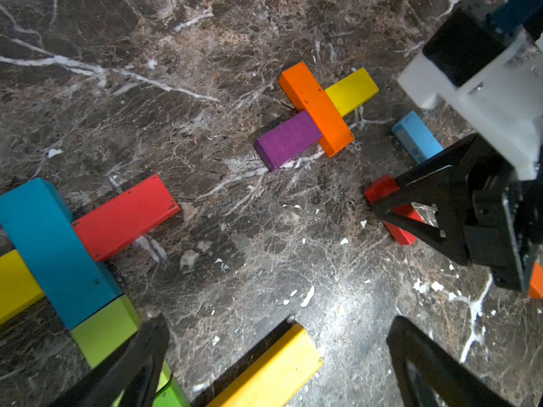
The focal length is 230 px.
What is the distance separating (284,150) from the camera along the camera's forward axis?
0.201 m

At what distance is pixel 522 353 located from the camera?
0.806ft

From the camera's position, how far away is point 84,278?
5.78 inches

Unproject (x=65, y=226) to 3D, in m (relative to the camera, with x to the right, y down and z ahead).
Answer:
(-0.133, 0.014, 0.149)

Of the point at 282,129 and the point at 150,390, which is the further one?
the point at 282,129

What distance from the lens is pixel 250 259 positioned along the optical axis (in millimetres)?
190

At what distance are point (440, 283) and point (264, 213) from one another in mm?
195

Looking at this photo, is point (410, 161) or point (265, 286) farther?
point (410, 161)

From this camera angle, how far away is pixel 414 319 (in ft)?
0.721

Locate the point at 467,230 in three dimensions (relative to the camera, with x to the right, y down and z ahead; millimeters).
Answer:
(116, 15, 134)

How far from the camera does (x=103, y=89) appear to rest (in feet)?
0.603

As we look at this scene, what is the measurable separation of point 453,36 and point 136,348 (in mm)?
195

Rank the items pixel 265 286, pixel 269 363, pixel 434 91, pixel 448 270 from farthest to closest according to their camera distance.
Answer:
pixel 448 270 > pixel 265 286 > pixel 269 363 > pixel 434 91

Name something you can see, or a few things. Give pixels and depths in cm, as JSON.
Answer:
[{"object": "red block", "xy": [126, 215], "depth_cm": 15.9}, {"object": "blue block", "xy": [51, 254], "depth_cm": 14.5}, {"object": "green block", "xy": [106, 327], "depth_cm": 14.6}]

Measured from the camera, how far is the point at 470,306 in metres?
0.240

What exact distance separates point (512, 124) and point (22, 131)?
0.315 m

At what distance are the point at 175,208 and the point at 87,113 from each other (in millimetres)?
101

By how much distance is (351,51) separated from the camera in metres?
0.261
